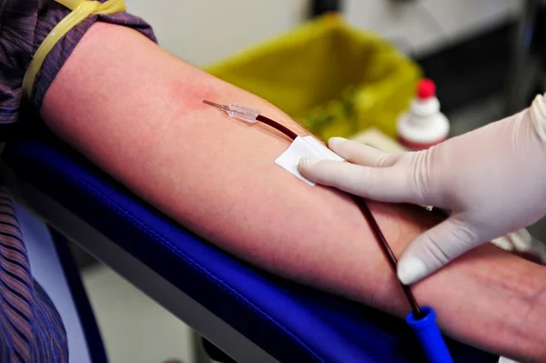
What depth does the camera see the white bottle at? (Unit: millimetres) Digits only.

844

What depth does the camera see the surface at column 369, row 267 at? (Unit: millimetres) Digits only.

551

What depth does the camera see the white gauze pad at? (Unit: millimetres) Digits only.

576

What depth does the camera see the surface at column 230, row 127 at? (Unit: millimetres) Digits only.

590

